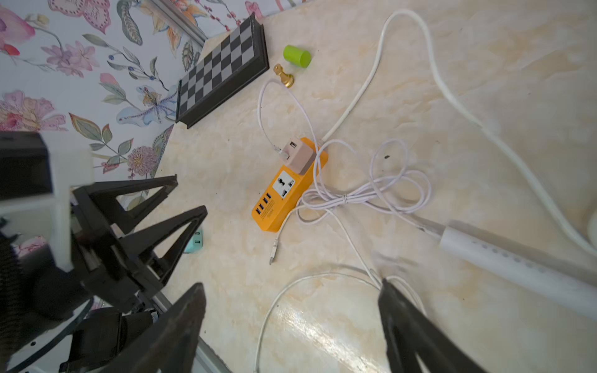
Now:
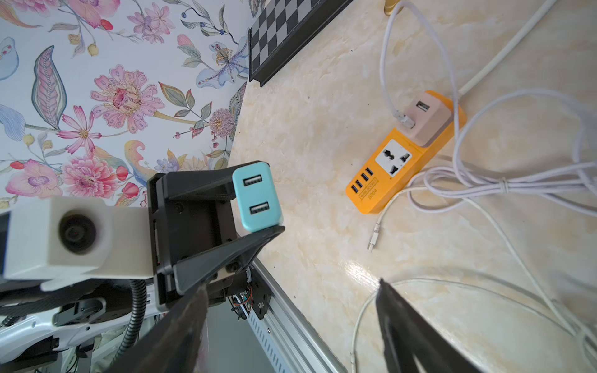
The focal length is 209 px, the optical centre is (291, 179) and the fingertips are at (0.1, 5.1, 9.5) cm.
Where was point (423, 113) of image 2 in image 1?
[293, 149]
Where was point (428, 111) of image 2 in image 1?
[296, 147]
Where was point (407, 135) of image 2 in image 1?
[286, 165]
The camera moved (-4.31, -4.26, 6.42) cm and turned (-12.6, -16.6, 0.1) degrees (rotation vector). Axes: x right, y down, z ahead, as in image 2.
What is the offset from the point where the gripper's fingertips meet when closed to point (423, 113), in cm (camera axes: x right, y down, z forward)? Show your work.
Match in image 1: (293, 149)
Lens distortion: small
Corrected for the turn = (293, 149) rotated by (12.6, 16.6, -0.1) degrees = (358, 97)
Disparity in x = 358 - 423 = -65 px
Pixels from centre = 358 - 291 = 67 px
Depth = (focal length * move right - pixels from centre * move ahead) / disparity = (209 * (-4.31) - 67 * 6.42) / (-65) = (-900.79 - 430.14) / (-65) = -1330.93 / (-65) = 20.5 cm
Right of the camera ~ 13.0 cm
Down from the camera ~ -6.0 cm
Offset = (right, down, depth) - fingertips = (13.0, -6.0, 20.5) - (0.1, 5.1, 9.5) = (12.9, -11.1, 11.0) cm
Between the fingers? no
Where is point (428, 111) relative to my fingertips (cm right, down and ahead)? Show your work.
Match in image 1: (296, 147)
Lens distortion: small
Corrected for the turn = (296, 147) rotated by (12.6, 16.6, -0.1) degrees = (361, 94)
Disparity in x = 361 - 428 = -67 px
Pixels from centre = 361 - 291 = 70 px
Depth = (focal length * move right - pixels from centre * move ahead) / disparity = (209 * (-4.31) - 70 * 6.42) / (-67) = (-900.79 - 449.4) / (-67) = -1350.19 / (-67) = 20.2 cm
Right of the camera ~ 13.3 cm
Down from the camera ~ -6.1 cm
Offset = (right, down, depth) - fingertips = (13.3, -6.1, 20.2) - (0.1, 5.1, 9.5) = (13.2, -11.2, 10.7) cm
Between the fingers? no
